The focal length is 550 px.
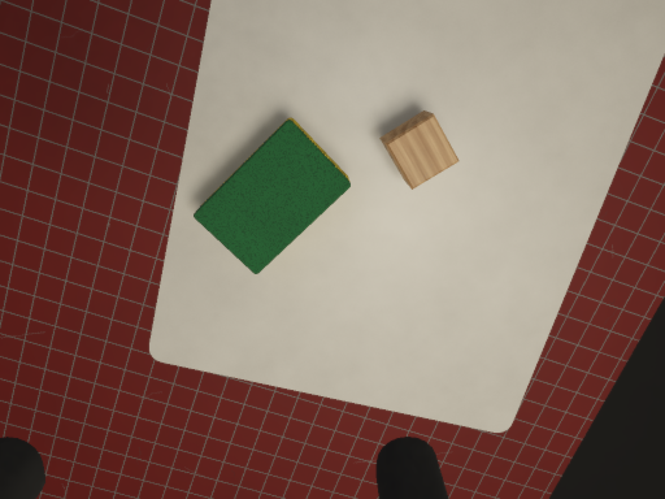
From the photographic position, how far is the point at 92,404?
0.429m

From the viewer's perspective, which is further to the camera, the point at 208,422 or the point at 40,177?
the point at 208,422

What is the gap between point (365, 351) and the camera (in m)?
0.422

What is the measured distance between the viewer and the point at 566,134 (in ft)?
1.236

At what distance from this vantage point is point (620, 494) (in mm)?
1253

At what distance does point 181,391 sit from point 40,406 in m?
0.109

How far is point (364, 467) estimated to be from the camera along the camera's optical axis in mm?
454

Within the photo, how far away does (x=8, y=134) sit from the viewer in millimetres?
366

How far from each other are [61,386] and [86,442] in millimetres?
52

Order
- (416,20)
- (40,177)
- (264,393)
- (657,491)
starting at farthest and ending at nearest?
(657,491) → (264,393) → (40,177) → (416,20)

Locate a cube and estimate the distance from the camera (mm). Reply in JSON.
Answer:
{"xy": [420, 148], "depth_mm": 342}

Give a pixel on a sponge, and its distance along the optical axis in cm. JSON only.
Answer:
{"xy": [273, 196], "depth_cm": 35.6}

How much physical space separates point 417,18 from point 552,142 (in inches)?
4.89

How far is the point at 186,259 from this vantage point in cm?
39.5

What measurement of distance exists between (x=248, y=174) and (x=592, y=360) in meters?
0.300

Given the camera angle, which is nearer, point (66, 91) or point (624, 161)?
point (66, 91)

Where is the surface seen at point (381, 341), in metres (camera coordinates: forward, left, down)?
(0.419, -0.037, 0.070)

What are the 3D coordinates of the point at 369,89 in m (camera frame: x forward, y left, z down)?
(0.364, -0.024, -0.106)

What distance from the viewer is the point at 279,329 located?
1.358 ft
